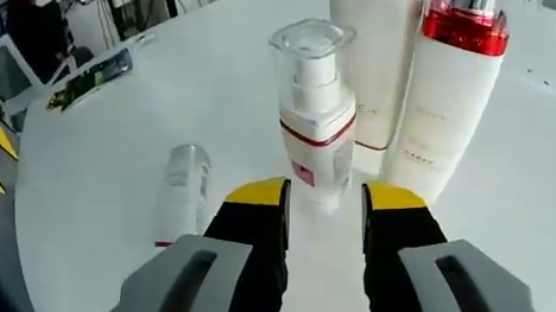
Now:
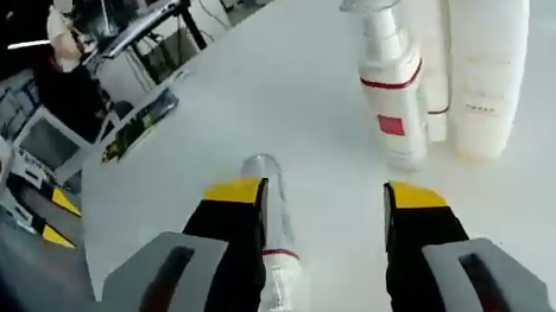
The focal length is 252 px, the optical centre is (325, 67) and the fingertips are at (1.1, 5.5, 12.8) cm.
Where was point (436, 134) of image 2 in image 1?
[370, 168]
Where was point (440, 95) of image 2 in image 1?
[382, 134]
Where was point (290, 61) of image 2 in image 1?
[248, 55]
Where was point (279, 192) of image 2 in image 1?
[201, 188]
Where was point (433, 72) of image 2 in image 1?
[379, 111]
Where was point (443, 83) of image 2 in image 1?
[388, 124]
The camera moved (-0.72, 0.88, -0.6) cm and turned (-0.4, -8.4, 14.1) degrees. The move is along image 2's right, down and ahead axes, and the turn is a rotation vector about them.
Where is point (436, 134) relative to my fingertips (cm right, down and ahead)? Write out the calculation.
Match in image 1: (370, 168)
Lens distortion: large, but it has little effect on this depth
Corrected for the turn = (370, 168) rotated by (0.4, 8.4, -14.1) degrees = (433, 151)
Parallax in y = 151 - 134 = 17 px
Pixels from centre = 151 - 67 = 84 px
Depth = (focal length × move down - pixels from centre × move ahead) / parallax = (252 × 0.88 - 84 × (-0.6)) / 17 = (221.76 - (-50.4)) / 17 = 272.16 / 17 = 16.0 cm
Right of the camera ≈ 7.8 cm
Down from the camera ≈ 4.7 cm
Offset = (right, down, depth) - fingertips = (7.8, 4.7, 16.0) - (1.1, 5.5, 12.8) = (6.7, -0.8, 3.2) cm
Between the fingers? no
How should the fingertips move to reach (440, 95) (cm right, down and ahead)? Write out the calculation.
Match in image 1: (382, 134)
Lens distortion: small
Corrected for the turn = (382, 134) rotated by (0.4, 8.4, -14.1) degrees = (437, 114)
Parallax in y = 114 - 95 = 19 px
Pixels from centre = 114 - 67 = 47 px
Depth = (focal length × move down - pixels from centre × move ahead) / parallax = (252 × 0.88 - 47 × (-0.6)) / 19 = (221.76 - (-28.2)) / 19 = 249.96 / 19 = 13.2 cm
Right of the camera ≈ 6.5 cm
Down from the camera ≈ 1.6 cm
Offset = (right, down, depth) - fingertips = (6.5, 1.6, 13.2) - (1.1, 5.5, 12.8) = (5.4, -3.9, 0.4) cm
Between the fingers? no
